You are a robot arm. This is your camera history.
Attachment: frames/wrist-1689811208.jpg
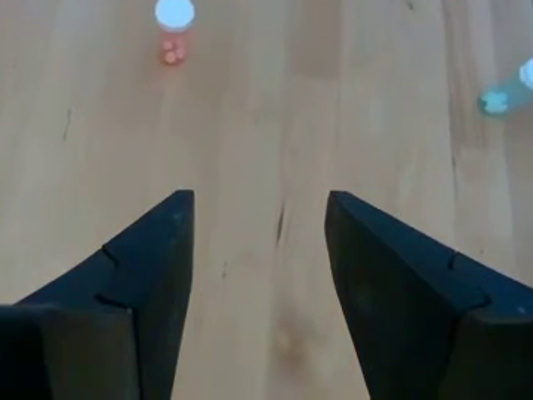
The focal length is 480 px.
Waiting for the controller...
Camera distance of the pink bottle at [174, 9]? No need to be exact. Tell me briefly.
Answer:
Roughly 33 centimetres from the viewpoint.
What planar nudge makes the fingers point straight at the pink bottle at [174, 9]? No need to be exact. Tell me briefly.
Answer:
Approximately 4 centimetres left and 2 centimetres up.
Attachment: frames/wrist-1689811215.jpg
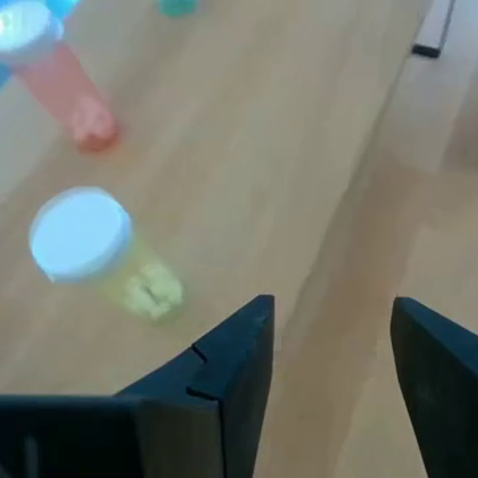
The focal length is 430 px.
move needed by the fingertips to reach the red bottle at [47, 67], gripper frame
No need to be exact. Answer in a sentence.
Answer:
I'd say 11 centimetres left, 6 centimetres up and 9 centimetres forward.
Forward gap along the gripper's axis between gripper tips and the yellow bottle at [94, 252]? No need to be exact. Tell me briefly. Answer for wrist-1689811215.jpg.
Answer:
Approx. 2 centimetres.
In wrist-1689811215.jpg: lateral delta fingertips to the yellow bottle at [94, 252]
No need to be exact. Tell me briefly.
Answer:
Maybe 7 centimetres left.
